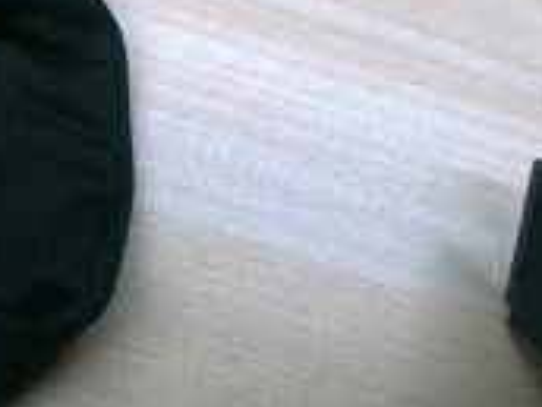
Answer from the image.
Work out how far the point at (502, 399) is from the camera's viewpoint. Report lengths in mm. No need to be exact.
113 mm.
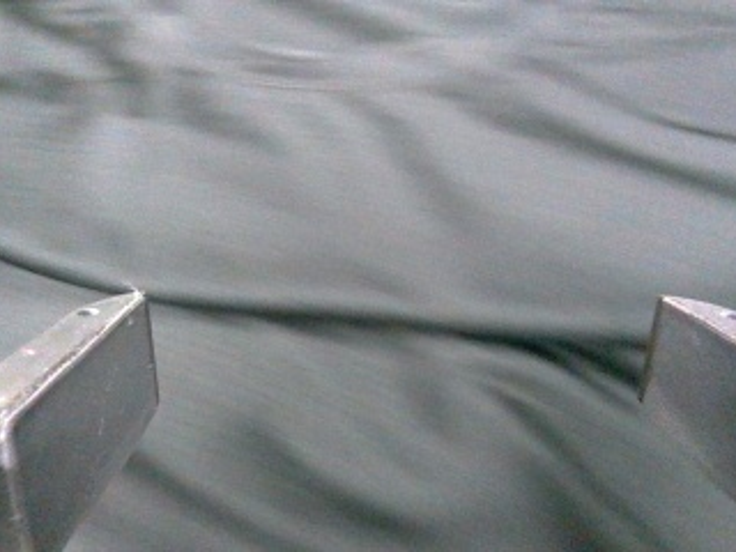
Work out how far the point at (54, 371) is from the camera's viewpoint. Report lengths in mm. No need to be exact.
63 mm.
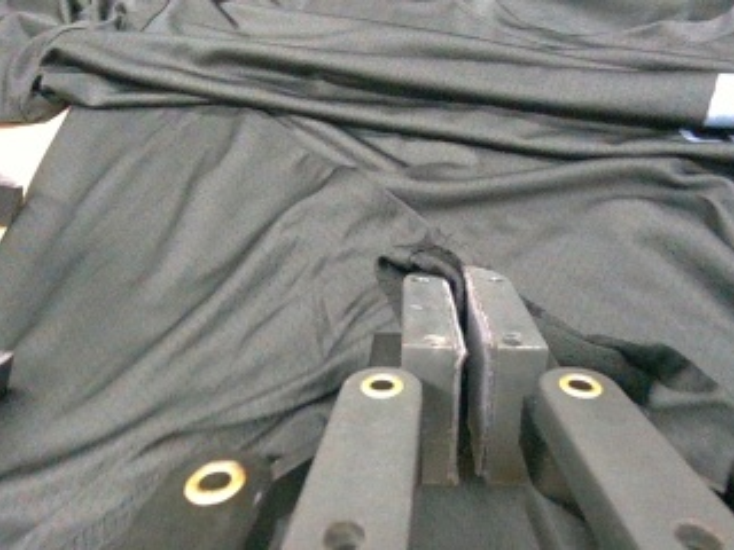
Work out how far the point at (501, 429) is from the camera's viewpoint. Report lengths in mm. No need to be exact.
85 mm.
